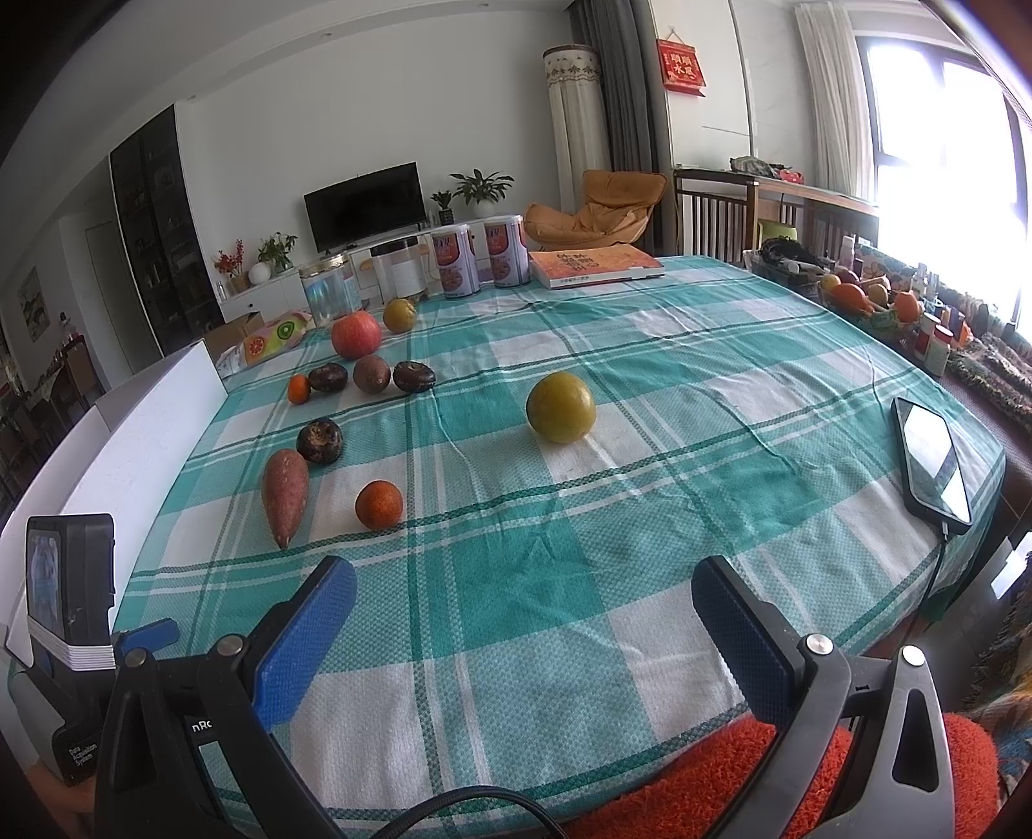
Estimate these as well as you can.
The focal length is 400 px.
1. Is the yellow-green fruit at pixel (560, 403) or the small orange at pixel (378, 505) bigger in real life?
yellow-green fruit
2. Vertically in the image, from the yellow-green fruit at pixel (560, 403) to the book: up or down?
up
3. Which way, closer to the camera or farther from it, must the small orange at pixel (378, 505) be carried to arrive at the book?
farther
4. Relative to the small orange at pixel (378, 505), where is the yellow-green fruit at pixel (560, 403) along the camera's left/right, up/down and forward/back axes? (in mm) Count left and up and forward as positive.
-116, +66, +38
